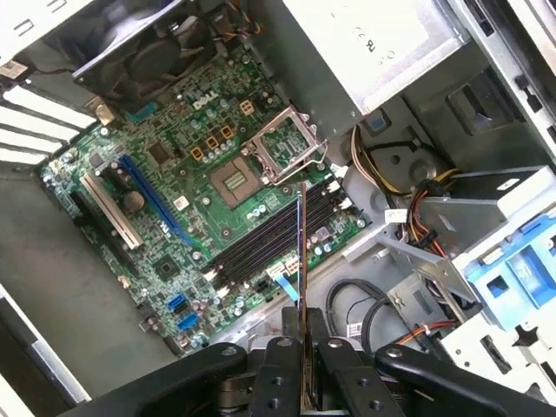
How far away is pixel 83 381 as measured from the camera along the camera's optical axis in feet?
0.78

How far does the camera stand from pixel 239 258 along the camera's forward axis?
0.35 meters

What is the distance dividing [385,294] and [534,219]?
17.6cm

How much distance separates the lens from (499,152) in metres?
0.26

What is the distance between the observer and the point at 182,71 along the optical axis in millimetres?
285

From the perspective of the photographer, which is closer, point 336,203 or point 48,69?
point 48,69

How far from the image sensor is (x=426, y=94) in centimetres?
31.5

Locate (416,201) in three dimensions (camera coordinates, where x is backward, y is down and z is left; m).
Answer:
(-0.318, -0.010, -0.128)

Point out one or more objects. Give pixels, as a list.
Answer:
- ram [301,252]

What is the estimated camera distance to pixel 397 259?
0.35 meters

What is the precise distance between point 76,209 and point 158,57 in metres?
0.19

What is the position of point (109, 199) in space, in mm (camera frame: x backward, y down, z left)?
(-338, -13, 168)

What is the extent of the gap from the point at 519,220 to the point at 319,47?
16.1 cm

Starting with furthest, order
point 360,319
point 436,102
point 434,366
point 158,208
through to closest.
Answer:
point 360,319 > point 158,208 > point 436,102 > point 434,366

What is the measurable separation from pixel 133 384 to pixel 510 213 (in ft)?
0.74

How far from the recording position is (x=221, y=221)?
1.149 ft

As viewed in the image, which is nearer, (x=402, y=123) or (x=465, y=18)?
(x=465, y=18)

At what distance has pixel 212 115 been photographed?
0.34 m
